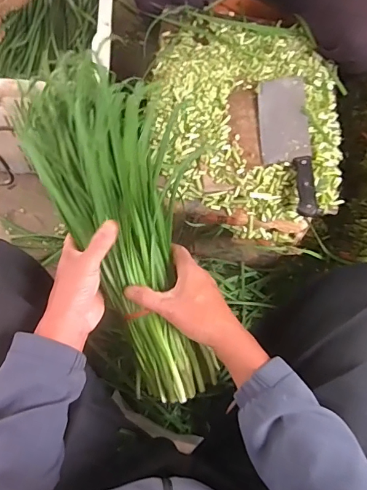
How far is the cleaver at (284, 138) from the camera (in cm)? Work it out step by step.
Endpoints: (286, 78), (303, 216)
Physical span ≈ 25.5 cm
Span in pixels = √((303 − 286)² + (216 − 78)²) = 139 px
Focal length ≈ 420 px
Depth = focal length × physical span ÷ span in pixels = 420 × 25.5 ÷ 139 = 77.1 cm
